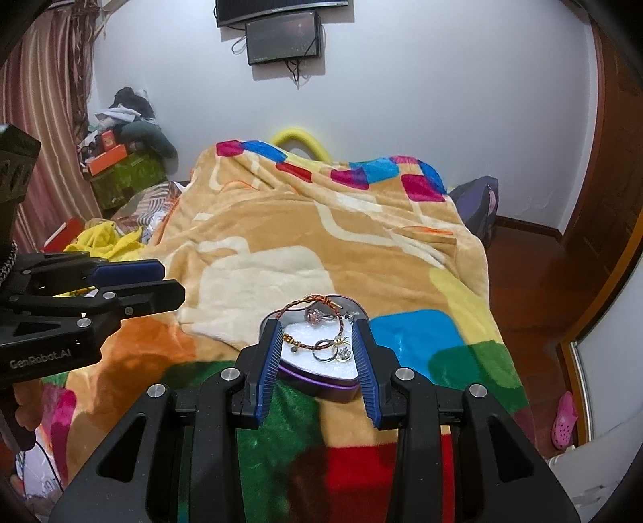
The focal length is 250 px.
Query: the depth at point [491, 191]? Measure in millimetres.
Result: Around 1037 millimetres
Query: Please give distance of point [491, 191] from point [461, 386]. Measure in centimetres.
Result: Around 129.0 centimetres
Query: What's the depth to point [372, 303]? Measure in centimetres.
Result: Around 26.9 centimetres
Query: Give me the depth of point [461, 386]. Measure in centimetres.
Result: Around 18.0 centimetres
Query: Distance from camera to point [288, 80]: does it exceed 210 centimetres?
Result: No
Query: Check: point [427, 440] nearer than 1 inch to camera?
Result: No
